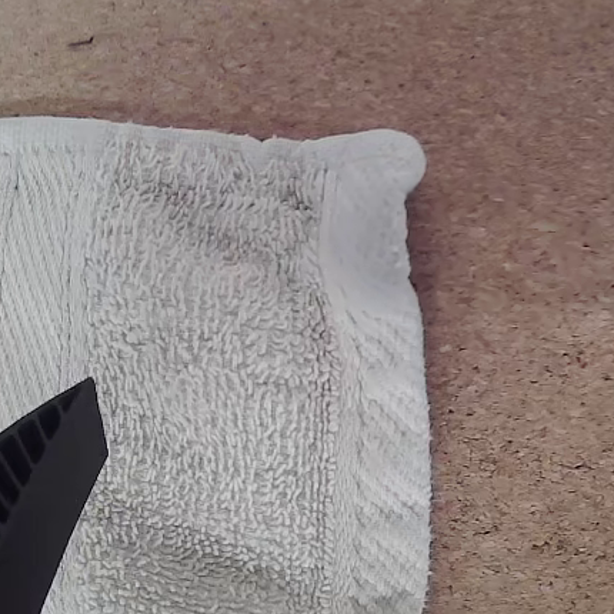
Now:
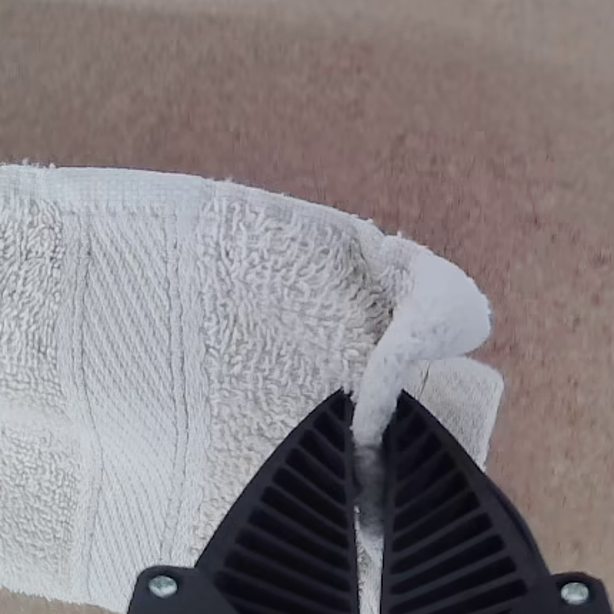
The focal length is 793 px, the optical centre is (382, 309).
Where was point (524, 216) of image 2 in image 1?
[561, 348]
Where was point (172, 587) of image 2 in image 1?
out of view
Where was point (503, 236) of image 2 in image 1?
[532, 386]
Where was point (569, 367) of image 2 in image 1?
out of view
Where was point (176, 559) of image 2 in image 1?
out of view
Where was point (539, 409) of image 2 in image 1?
out of view
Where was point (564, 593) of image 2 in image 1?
on the gripper
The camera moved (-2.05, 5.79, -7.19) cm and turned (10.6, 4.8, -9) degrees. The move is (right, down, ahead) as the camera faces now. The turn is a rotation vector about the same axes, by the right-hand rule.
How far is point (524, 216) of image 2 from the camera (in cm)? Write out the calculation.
In image 1: (561, 348)
Lens distortion: small
Corrected for the turn = (561, 348) rotated by (-10.6, -4.8, 9) degrees = (477, 519)
Parallax in y = 519 - 216 = 303 px
Pixels from centre = 519 - 309 = 210 px
Depth = (focal length × move down - pixels from centre × move ahead) / parallax = (793 × 5.79 - 210 × (-7.19)) / 303 = (4591.47 - (-1509.9)) / 303 = 6101.37 / 303 = 20.1 cm
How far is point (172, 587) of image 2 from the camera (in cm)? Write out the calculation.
In image 1: out of view, so can't triangulate
Depth ≈ 9.3 cm
